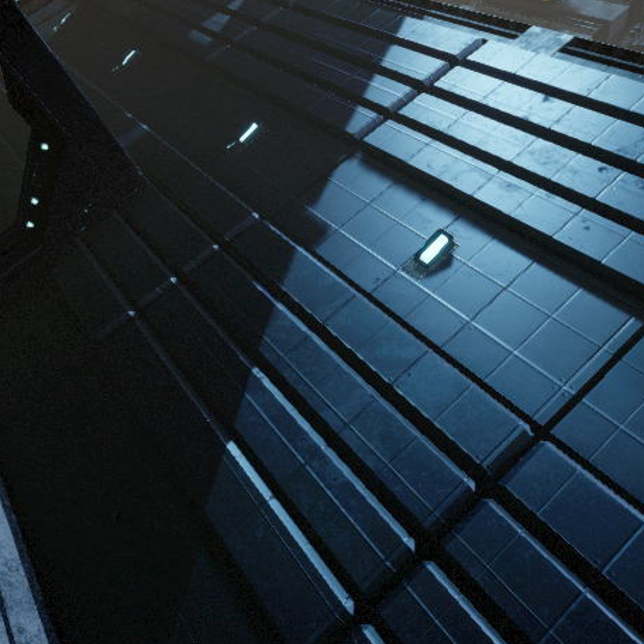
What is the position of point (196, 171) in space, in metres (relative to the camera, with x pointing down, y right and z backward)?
(-3.04, -2.55, -9.87)

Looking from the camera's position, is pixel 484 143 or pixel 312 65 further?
pixel 312 65

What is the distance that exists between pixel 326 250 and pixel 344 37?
20.9 ft

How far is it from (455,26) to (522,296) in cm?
804

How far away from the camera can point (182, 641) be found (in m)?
4.96

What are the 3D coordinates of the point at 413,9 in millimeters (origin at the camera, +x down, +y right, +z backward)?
(-7770, 2355, -12107)

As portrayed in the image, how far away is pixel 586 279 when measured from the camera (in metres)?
6.10

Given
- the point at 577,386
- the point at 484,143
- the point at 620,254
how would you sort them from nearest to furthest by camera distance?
1. the point at 577,386
2. the point at 620,254
3. the point at 484,143

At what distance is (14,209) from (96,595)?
9.13m

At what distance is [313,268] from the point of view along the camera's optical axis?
24.2 ft

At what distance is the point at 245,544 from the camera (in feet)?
17.0

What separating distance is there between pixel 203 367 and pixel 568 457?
16.6ft

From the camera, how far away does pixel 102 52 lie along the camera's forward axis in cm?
1537

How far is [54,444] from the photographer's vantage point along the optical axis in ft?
23.4

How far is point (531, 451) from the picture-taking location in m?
4.89

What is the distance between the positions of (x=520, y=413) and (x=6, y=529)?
280 inches

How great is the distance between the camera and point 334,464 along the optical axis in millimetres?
5424

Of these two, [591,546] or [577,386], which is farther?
[577,386]

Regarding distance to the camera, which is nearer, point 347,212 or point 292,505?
point 292,505

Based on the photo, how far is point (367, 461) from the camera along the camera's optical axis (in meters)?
5.32

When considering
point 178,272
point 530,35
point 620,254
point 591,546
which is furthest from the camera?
point 530,35

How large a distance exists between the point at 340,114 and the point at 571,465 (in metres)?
7.86

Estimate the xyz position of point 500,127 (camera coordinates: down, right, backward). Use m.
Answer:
(-3.31, 3.11, -8.00)
